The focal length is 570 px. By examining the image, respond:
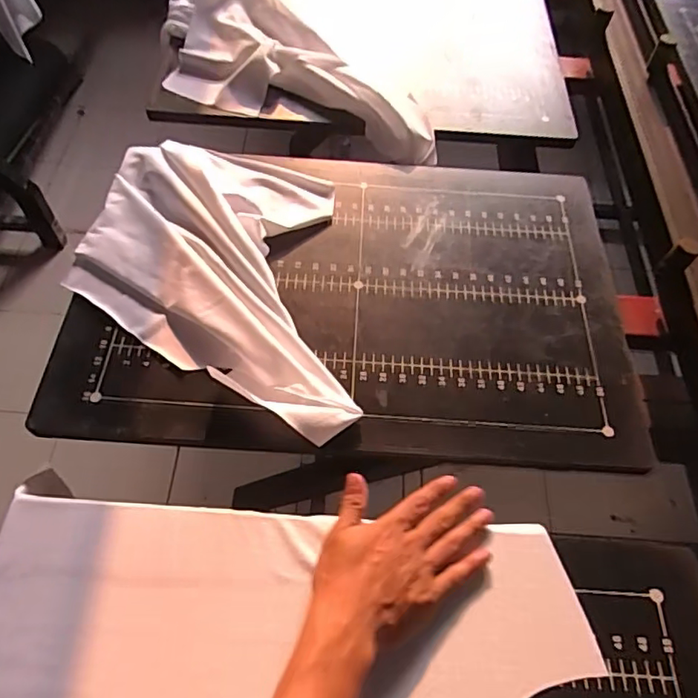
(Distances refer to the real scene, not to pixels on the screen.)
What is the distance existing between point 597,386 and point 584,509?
0.200 metres

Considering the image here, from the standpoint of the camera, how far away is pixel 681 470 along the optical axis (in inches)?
26.20

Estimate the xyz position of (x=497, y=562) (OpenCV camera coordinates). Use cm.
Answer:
(12.7, 18.3, 48.8)

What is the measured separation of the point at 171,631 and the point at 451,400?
1.064ft

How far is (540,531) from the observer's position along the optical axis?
505mm

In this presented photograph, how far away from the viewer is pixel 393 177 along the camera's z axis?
2.441 ft

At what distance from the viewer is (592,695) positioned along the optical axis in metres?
0.442

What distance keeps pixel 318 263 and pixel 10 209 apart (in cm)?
155.1

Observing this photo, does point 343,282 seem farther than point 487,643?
Yes

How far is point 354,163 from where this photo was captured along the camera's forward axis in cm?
75.6

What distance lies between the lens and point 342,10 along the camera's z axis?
1.123 m

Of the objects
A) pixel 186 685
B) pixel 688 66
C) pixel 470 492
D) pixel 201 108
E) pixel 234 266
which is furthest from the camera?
pixel 688 66

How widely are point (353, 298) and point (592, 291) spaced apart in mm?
279

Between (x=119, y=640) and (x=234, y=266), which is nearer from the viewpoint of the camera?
(x=119, y=640)

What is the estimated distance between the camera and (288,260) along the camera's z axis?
2.132ft

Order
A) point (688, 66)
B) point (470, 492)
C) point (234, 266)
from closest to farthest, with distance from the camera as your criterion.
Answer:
point (470, 492) → point (234, 266) → point (688, 66)

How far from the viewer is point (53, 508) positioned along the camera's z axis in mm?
498

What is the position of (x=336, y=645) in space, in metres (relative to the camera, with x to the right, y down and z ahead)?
(-0.009, 0.204, 0.390)

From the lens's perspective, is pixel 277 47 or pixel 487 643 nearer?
pixel 487 643

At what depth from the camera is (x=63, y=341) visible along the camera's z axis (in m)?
0.585

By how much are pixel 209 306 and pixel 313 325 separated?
0.369ft

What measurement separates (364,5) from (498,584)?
1.072 meters

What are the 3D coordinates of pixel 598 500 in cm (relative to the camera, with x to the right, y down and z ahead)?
(30.5, 18.5, 69.8)
